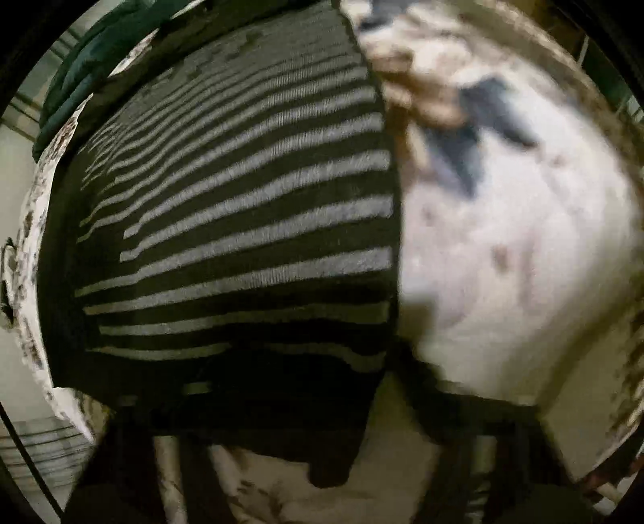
1. Estimate the distance from the camera to the surface at (525, 227). Use inches.
2.8
